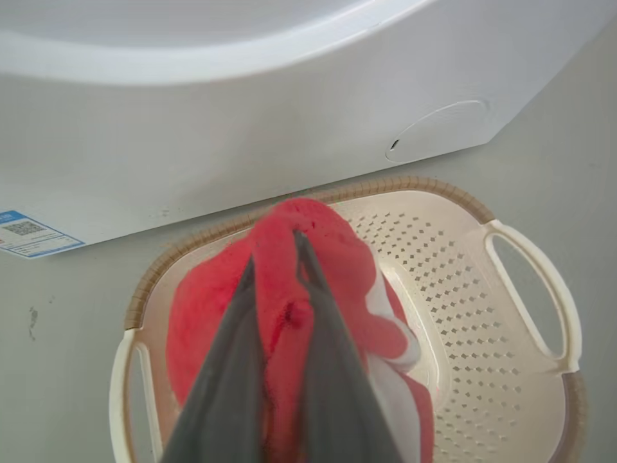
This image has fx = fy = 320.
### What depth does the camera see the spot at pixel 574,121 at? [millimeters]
In camera coordinates, the spot at pixel 574,121 has a depth of 487 mm.

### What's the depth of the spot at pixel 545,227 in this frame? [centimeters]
The distance from the camera to the spot at pixel 545,227 is 42.7 cm.

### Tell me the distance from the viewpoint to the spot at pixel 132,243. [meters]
The distance between the lens and the spot at pixel 132,243 is 0.411 m.

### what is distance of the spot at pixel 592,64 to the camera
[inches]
Measured from the camera, the spot at pixel 592,64 is 20.7 in away.

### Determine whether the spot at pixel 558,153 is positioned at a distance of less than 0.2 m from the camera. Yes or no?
no

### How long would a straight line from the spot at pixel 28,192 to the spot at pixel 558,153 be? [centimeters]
A straight line from the spot at pixel 28,192 to the spot at pixel 558,153 would be 65.0 cm long.

